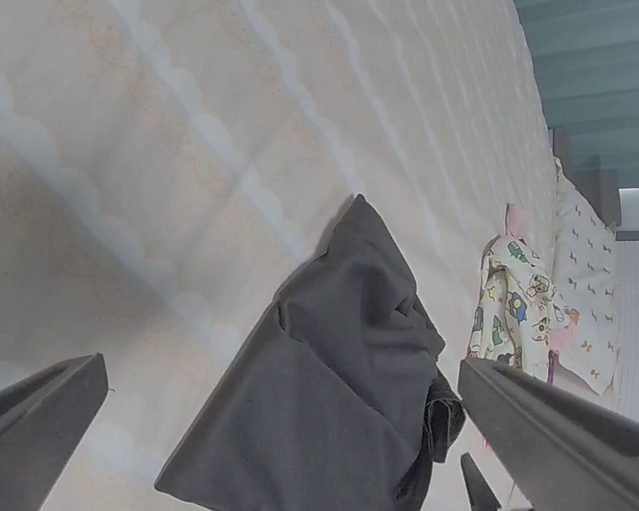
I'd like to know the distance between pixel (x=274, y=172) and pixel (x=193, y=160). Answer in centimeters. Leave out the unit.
5.8
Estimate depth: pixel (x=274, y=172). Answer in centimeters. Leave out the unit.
23.2
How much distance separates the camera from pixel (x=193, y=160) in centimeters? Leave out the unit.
18.7
